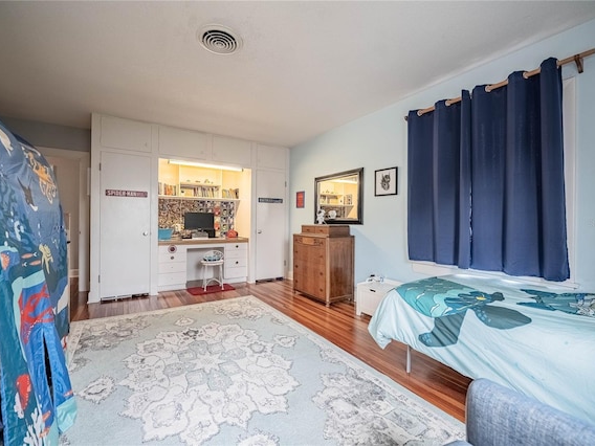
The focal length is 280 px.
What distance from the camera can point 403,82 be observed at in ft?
9.78

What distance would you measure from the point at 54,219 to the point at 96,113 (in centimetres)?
229

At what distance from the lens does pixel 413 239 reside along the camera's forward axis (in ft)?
10.5

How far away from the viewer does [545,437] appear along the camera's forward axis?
808 millimetres

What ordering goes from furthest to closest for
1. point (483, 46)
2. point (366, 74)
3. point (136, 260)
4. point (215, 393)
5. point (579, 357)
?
point (136, 260), point (366, 74), point (483, 46), point (215, 393), point (579, 357)

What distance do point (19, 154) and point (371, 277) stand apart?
352 centimetres

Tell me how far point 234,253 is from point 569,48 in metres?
4.78

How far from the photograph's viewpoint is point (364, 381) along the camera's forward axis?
2.04 m

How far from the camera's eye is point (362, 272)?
3.98 meters

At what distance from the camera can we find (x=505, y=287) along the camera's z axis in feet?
7.18

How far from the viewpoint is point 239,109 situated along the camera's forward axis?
3667 millimetres

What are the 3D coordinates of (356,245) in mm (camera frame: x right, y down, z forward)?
(870, 332, 4100)

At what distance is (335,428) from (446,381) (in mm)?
1038

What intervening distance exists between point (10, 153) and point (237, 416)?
6.56 feet

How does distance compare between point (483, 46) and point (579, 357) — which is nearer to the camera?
point (579, 357)

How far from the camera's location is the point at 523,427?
0.85 meters

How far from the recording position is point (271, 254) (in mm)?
5453

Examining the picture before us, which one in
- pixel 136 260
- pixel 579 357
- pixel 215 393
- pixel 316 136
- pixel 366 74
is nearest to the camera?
pixel 579 357

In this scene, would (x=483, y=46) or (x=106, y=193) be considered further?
(x=106, y=193)

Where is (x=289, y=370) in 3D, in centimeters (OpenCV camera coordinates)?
(-6, 116, 217)

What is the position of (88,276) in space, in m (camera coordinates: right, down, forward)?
(-3.54, 0.91, 4.56)

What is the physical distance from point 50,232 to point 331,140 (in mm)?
3814
